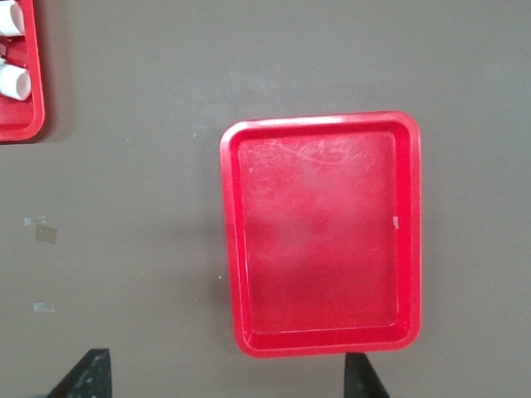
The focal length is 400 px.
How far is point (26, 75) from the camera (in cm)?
51.5
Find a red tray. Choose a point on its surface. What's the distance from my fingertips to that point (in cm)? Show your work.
Where the fingertips would meet: at (231, 360), depth: about 16.4 cm
Red tray: at (322, 188), depth: about 55.9 cm
Ahead = object depth - fingertip depth = 55.9 - 16.4 = 39.5 cm
Right of the fingertips: about 10.2 cm
Down from the fingertips: about -9.7 cm
Distance = sqrt(ahead^2 + right^2 + down^2) = sqrt(39.5^2 + 10.2^2 + (-9.7)^2) = 41.9 cm
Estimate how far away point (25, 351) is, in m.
0.602
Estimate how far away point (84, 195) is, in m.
0.565
